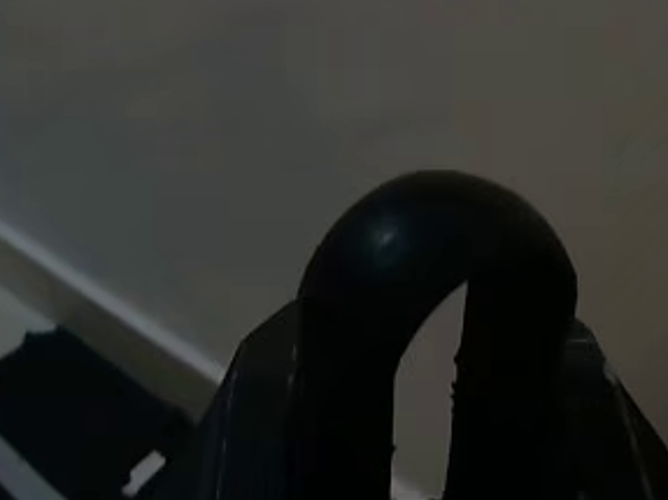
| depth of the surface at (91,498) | 888 mm |
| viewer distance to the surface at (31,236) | 999 mm |
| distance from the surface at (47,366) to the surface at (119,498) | 183 mm |
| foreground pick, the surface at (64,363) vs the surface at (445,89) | The surface at (445,89) |
